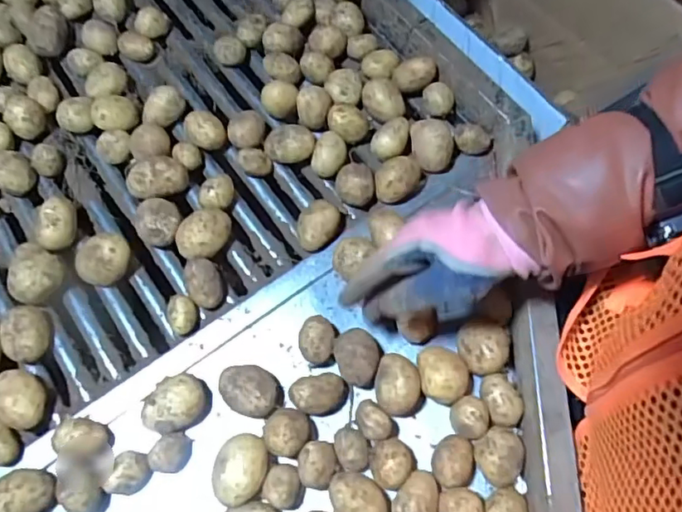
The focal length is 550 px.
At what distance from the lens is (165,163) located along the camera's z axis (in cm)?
54.5

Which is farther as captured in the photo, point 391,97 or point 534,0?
point 534,0

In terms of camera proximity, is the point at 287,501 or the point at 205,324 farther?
the point at 205,324

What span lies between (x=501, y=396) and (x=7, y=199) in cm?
53.2

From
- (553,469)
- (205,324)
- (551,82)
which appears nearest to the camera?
(553,469)

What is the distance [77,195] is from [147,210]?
109 mm

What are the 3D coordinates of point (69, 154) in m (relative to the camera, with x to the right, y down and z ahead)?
(-0.303, -0.113, 0.593)

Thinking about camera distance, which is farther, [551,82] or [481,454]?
[551,82]

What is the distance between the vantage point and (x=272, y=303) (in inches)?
21.20

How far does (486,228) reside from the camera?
15.97 inches

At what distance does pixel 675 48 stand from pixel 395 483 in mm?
622

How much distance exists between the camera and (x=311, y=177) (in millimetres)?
604

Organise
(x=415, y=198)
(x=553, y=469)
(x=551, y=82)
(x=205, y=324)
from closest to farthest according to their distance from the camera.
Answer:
1. (x=553, y=469)
2. (x=205, y=324)
3. (x=415, y=198)
4. (x=551, y=82)

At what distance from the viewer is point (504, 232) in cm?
38.7

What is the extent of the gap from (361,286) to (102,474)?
0.261 meters

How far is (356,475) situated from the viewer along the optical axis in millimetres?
459

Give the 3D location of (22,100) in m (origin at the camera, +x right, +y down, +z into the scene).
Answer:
(-0.337, -0.165, 0.559)

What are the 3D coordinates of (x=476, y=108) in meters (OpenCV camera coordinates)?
(0.147, -0.161, 0.594)

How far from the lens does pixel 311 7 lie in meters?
0.637

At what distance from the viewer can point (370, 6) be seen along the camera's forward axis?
0.645 meters

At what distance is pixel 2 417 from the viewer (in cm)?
46.1

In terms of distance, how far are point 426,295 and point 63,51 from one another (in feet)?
1.712

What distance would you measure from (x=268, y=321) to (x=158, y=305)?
0.109 meters
